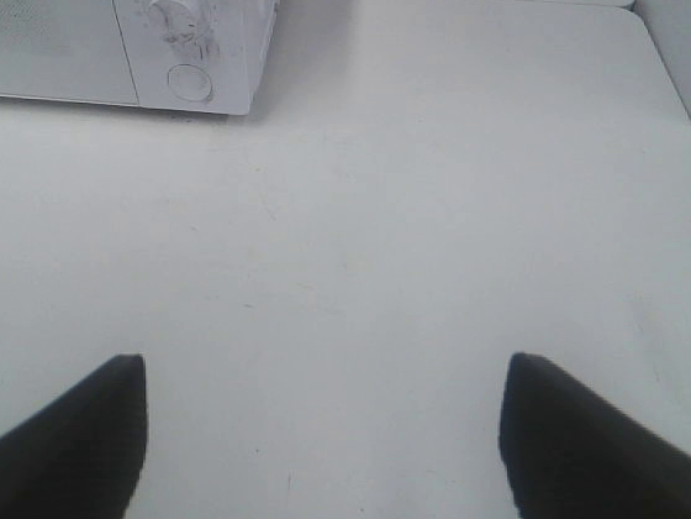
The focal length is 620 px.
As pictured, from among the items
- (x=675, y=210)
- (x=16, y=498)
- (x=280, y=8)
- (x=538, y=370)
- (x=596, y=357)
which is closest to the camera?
(x=16, y=498)

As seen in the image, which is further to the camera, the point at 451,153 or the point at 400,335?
the point at 451,153

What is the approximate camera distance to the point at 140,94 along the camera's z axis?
0.496m

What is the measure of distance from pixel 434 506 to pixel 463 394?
0.229 feet

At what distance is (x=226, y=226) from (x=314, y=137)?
0.120 metres

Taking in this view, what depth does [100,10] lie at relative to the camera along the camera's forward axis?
43.8cm

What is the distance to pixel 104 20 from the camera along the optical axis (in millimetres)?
444

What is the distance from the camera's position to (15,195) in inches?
18.31

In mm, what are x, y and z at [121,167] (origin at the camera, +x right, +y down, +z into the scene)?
(-180, -74, 488)

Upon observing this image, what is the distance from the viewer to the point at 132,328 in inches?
15.83

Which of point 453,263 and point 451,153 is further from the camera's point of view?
point 451,153

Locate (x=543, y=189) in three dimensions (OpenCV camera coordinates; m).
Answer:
(0.159, -0.056, 0.502)

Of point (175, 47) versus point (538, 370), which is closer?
point (538, 370)

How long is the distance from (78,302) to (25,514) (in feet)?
1.206

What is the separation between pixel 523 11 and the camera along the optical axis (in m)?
0.665

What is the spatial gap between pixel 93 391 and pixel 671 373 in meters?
0.400

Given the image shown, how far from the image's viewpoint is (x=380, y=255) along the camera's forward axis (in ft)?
1.476

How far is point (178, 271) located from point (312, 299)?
98 millimetres

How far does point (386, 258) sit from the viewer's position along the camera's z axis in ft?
1.472

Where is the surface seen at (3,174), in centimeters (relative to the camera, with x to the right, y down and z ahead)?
(-26.8, -6.6, 47.7)

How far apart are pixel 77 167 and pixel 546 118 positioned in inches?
15.91

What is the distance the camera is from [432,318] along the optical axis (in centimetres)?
42.0

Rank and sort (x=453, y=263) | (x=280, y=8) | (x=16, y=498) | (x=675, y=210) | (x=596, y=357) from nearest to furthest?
1. (x=16, y=498)
2. (x=596, y=357)
3. (x=453, y=263)
4. (x=675, y=210)
5. (x=280, y=8)
